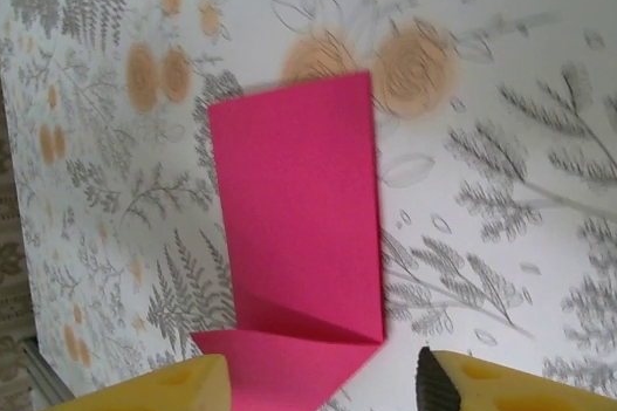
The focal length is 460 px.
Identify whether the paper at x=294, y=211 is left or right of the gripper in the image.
left
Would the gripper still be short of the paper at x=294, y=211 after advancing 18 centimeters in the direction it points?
no
